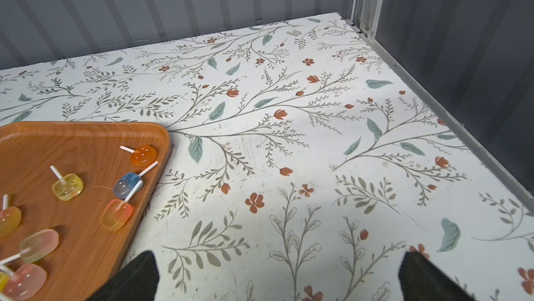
hand lateral shift for the brown tray at pixel (3, 165): Left by 284mm.
fingertip plane to the brown tray at pixel (3, 165): 141mm.
